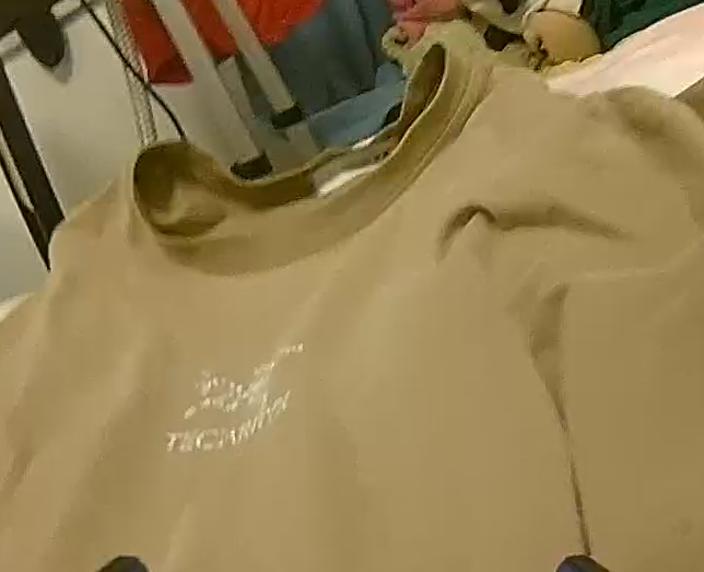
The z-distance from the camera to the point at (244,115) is 1049 millimeters.
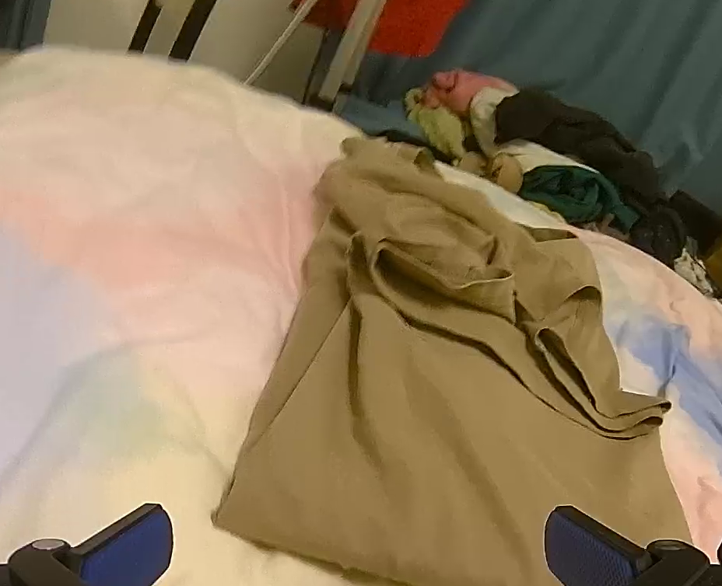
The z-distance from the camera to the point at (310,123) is 541 millimeters.
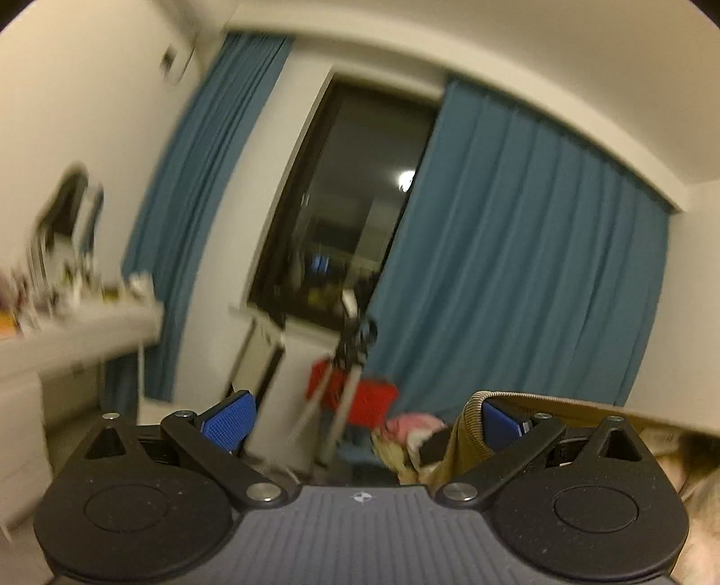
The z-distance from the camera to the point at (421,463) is 1240 millimeters.
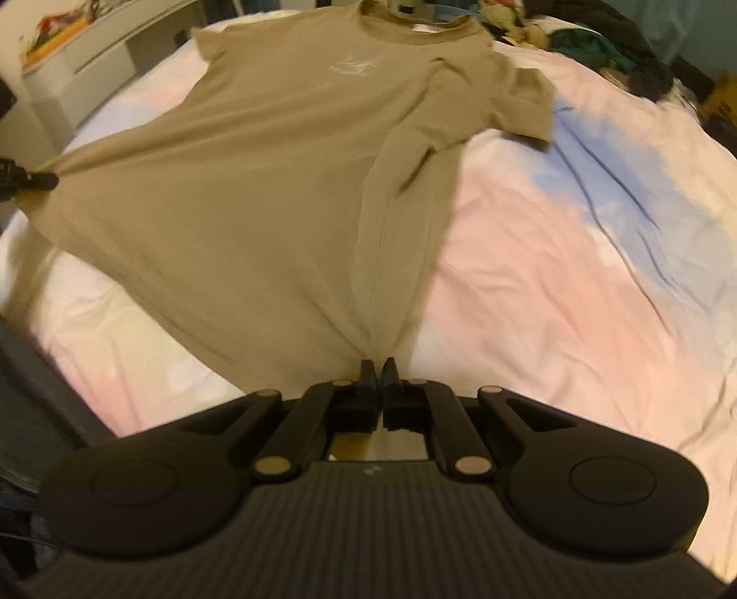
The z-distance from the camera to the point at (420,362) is 239 millimeters.
